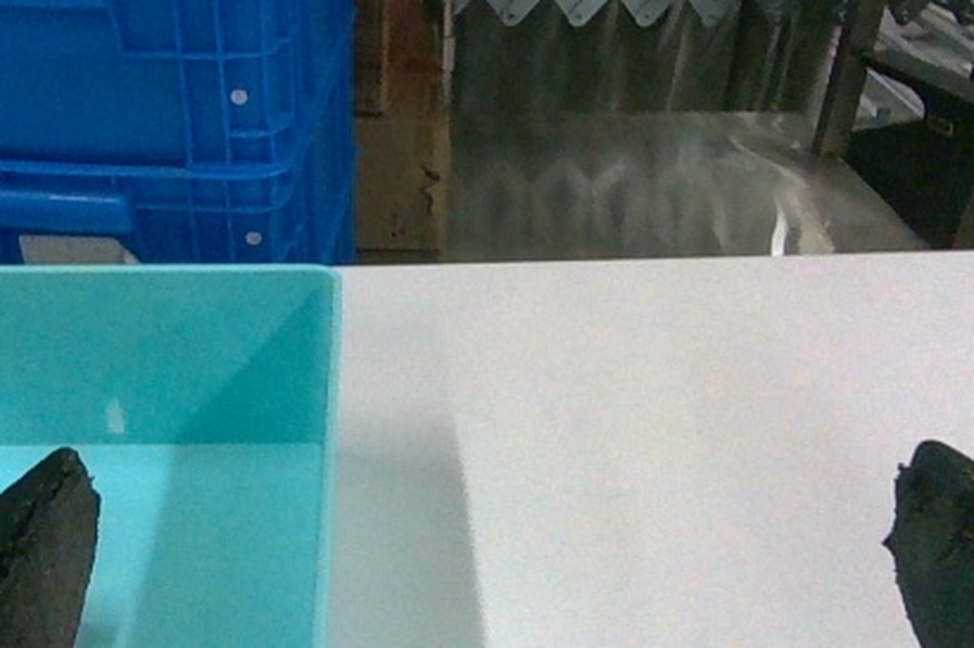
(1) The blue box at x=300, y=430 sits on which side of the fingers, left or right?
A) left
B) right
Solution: A
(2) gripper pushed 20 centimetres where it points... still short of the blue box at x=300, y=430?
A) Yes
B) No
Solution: A
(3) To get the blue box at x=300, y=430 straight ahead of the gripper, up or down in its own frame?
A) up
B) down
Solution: B
